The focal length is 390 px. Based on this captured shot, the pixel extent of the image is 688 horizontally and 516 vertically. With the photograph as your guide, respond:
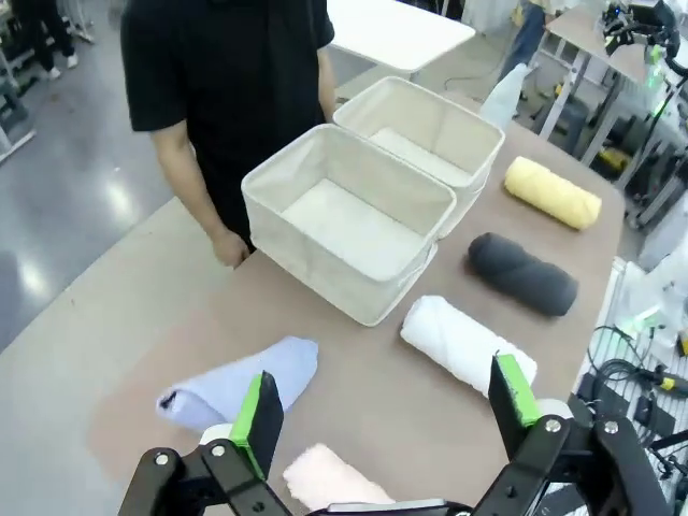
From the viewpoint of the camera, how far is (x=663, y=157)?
194.8 centimetres

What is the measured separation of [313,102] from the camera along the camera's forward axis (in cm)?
74.9

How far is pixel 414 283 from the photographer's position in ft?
2.169

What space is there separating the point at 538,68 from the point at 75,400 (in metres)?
4.179

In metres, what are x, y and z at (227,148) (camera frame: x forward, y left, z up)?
(0.703, 0.219, 0.216)

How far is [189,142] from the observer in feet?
2.256

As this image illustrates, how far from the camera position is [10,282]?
4.979 ft

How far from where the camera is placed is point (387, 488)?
0.481 m

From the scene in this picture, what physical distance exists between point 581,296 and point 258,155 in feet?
2.305

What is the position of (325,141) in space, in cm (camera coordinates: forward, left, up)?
(69.1, 3.0, 22.1)

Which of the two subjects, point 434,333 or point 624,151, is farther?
point 624,151

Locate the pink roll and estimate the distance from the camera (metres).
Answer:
(333,481), 0.419 metres

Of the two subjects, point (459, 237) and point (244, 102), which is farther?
point (459, 237)

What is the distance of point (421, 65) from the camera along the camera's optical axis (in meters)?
1.101

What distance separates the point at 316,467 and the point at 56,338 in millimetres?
1583

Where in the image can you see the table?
(139, 354)

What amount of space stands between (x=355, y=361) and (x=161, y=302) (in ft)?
4.102

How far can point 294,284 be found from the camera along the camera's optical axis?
25.38 inches

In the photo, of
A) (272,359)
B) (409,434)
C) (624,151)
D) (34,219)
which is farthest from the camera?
(624,151)
